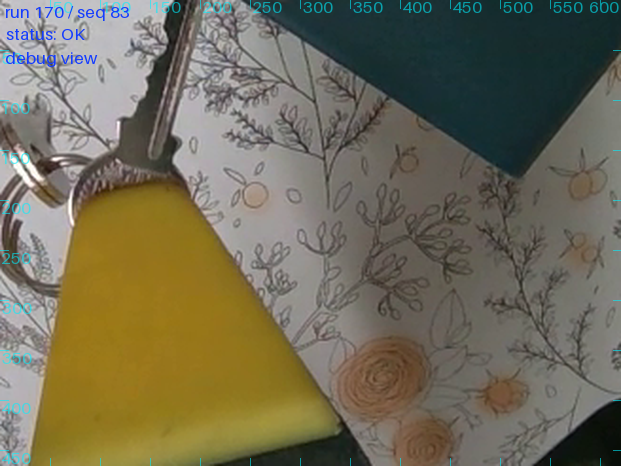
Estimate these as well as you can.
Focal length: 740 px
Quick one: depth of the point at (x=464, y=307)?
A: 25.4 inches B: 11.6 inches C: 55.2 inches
B
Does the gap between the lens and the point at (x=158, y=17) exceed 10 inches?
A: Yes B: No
B
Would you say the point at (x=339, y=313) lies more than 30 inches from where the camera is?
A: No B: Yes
A
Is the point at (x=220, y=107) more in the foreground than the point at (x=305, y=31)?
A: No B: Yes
A
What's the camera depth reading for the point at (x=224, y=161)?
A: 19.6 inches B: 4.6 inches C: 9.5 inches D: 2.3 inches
C
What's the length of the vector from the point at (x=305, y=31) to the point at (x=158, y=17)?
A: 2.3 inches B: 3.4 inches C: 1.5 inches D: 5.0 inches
D
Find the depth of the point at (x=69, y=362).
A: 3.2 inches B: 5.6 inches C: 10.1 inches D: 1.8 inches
A
